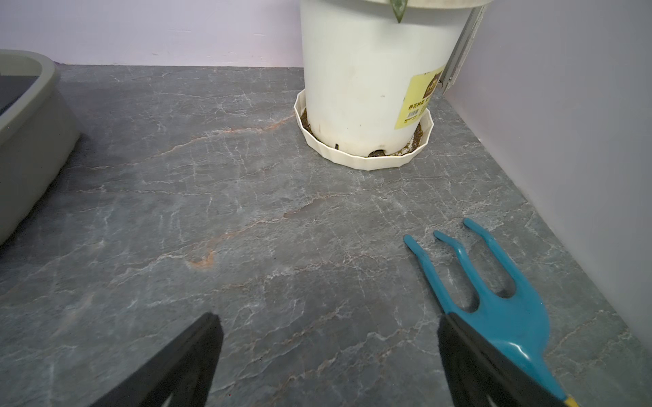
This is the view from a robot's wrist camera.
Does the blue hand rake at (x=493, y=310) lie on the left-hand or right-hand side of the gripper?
right
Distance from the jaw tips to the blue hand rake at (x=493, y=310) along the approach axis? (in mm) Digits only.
46
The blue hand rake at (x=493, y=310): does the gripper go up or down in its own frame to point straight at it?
down
